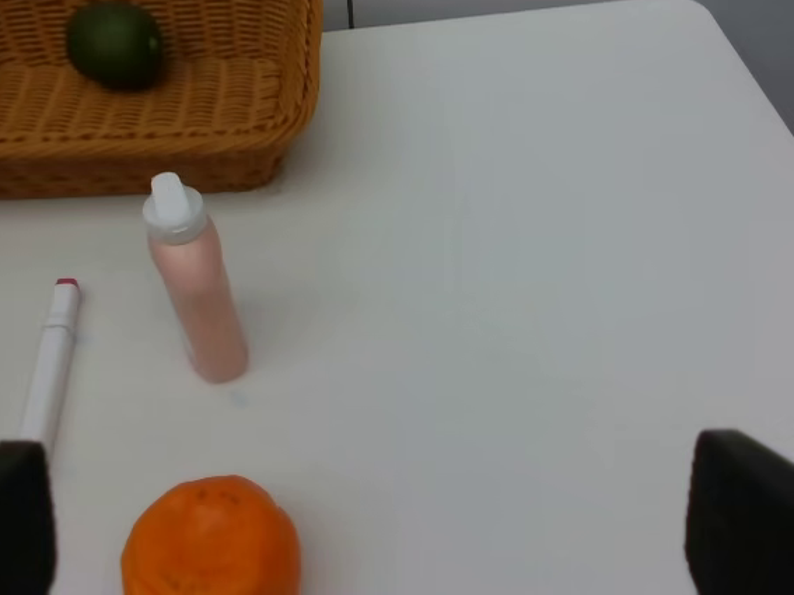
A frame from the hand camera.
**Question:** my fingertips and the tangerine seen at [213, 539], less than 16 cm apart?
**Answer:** No

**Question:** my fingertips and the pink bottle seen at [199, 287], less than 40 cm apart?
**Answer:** Yes

